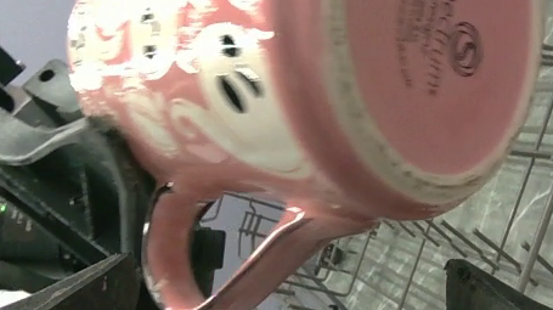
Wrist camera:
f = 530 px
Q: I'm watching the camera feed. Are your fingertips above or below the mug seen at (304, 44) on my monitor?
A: Below.
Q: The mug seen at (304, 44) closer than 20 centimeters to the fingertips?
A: Yes.
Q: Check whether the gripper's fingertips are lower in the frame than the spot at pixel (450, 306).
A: No.
